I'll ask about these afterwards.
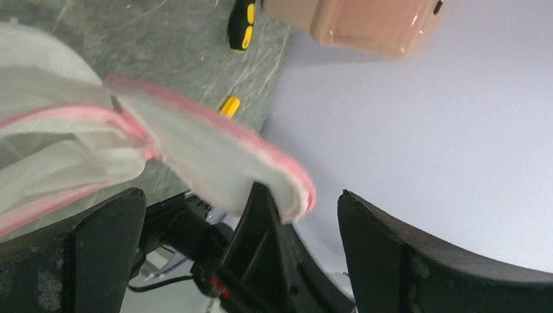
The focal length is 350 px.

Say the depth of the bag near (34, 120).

about 9.1 inches

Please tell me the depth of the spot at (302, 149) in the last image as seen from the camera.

about 29.0 inches

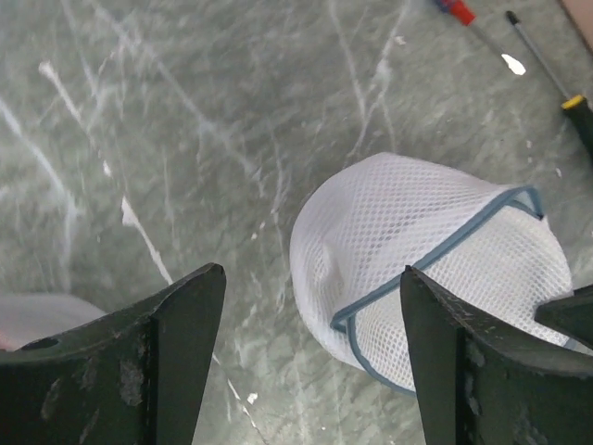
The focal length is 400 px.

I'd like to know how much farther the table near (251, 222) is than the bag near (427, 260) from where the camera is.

about 3.9 inches

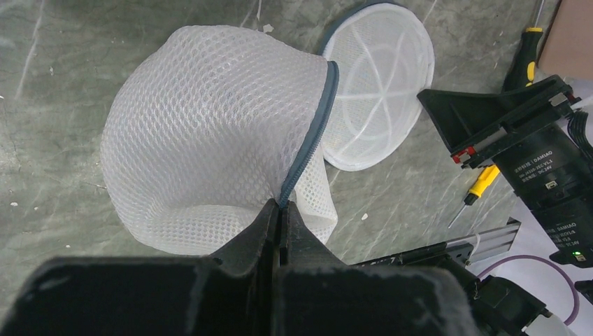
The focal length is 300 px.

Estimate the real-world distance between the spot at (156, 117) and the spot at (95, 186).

about 4.0 inches

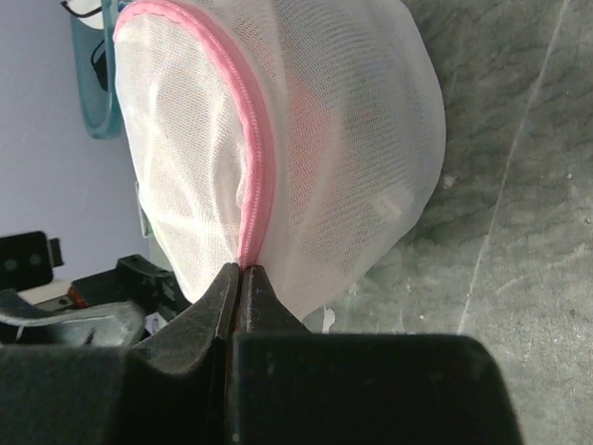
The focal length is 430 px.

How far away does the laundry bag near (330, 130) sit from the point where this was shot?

about 5.8 inches

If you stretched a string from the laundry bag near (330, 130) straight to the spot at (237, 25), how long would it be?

about 1.8 inches

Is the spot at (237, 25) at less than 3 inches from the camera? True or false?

false

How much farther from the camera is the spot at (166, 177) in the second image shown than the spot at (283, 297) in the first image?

2.3 inches

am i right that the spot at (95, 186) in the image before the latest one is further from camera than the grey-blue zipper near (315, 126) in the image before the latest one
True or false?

true

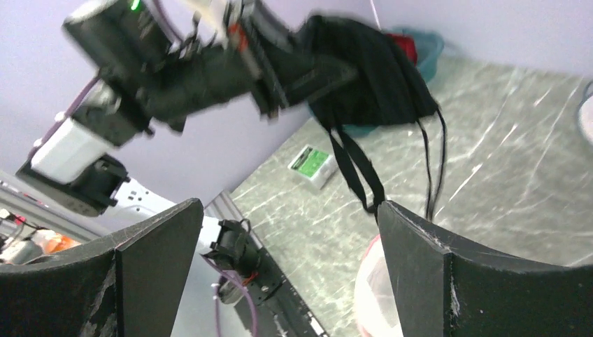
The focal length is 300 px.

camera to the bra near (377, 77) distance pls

about 10.1 inches

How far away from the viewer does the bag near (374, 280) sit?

about 19.3 inches

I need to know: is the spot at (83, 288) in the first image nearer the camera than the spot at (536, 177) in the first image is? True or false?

true

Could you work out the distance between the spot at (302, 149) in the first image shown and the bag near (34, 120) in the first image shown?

about 21.7 inches

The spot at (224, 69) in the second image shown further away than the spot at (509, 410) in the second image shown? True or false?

true

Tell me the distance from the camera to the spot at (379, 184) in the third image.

about 14.3 inches

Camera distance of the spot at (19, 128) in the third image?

about 7.0 inches

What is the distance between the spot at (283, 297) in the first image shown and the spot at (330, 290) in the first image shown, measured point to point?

about 1.6 inches

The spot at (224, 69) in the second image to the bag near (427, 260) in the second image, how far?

about 8.6 inches

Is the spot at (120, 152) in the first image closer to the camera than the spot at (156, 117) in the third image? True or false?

false

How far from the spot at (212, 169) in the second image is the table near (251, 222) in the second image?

about 2.0 inches

